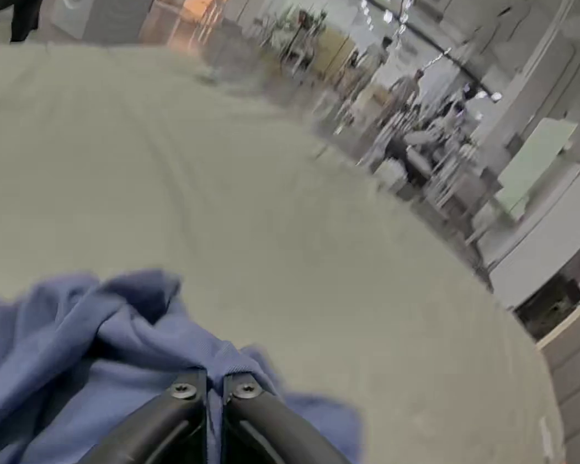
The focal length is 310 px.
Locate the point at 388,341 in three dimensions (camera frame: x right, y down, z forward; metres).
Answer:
(0.149, 0.157, 0.435)

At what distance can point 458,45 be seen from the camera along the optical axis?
239.98 inches

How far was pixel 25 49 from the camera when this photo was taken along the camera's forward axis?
1.389ft

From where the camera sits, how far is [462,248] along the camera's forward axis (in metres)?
3.541

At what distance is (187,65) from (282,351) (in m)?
0.865

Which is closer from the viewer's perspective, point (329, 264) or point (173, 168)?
point (173, 168)

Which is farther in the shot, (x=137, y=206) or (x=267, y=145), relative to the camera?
(x=267, y=145)

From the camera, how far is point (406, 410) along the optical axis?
36.0 cm

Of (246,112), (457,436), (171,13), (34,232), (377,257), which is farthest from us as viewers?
(171,13)

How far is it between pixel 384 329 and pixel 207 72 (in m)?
0.857

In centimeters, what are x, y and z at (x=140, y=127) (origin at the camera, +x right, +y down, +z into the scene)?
(-23.3, -17.2, 44.6)

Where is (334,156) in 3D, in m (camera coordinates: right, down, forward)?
(0.135, -0.218, 0.903)

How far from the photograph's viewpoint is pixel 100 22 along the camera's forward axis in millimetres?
1641

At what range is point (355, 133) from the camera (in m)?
4.434

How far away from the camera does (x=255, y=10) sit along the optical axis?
18.679 ft

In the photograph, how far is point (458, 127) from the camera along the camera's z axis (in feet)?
11.671

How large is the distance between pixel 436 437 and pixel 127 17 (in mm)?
2801

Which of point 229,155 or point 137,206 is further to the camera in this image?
point 229,155

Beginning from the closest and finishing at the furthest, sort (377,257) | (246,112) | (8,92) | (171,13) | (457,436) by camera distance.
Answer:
(8,92) < (457,436) < (377,257) < (246,112) < (171,13)

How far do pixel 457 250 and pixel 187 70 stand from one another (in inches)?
134.43

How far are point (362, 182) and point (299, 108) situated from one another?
3088 mm

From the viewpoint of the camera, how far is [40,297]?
0.412ft

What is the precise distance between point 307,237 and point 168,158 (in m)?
0.244
